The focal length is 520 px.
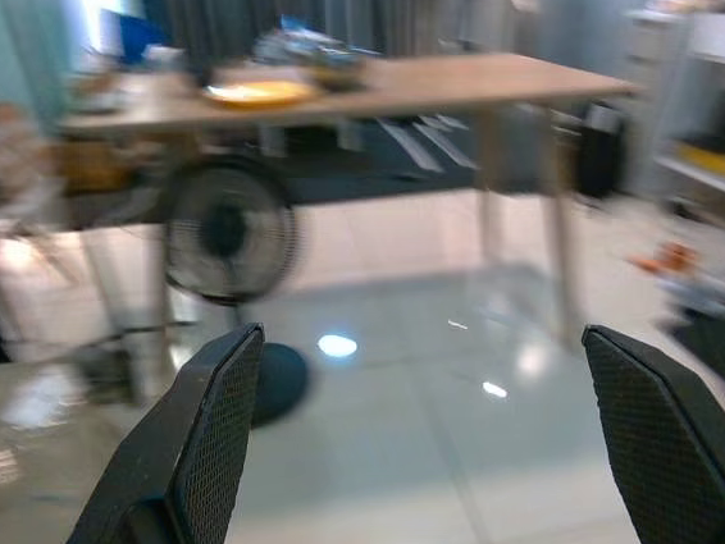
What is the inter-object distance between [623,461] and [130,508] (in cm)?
8.3

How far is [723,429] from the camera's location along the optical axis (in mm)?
74

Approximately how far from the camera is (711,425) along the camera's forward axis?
0.07 meters

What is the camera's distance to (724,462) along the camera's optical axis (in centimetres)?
6.8

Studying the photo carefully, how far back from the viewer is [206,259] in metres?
1.07

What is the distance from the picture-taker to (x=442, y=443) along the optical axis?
1.11 meters

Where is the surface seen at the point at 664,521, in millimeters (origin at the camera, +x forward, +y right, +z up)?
(80, 47, -39)

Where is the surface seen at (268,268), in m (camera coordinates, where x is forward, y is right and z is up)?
(1.106, -0.201, 0.008)

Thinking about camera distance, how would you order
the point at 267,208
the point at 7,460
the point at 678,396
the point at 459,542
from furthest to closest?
1. the point at 267,208
2. the point at 459,542
3. the point at 7,460
4. the point at 678,396

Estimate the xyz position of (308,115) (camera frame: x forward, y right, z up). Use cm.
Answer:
(94.0, -9.9, 28.3)

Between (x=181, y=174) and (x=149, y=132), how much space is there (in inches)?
5.97

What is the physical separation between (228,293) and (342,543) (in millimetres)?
526

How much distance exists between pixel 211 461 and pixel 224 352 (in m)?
0.02

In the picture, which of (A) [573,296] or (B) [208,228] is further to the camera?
(A) [573,296]

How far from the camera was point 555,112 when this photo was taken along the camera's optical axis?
1.12 meters

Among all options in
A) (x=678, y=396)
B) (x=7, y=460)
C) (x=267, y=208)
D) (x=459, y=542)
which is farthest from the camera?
(x=267, y=208)

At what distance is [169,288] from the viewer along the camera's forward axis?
1.11m

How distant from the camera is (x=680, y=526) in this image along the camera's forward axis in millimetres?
75

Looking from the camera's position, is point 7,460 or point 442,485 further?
point 442,485

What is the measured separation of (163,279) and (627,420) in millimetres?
1105

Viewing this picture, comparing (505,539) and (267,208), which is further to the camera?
(267,208)

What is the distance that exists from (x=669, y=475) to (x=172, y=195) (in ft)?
3.55

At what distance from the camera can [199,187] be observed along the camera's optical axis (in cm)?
107.5
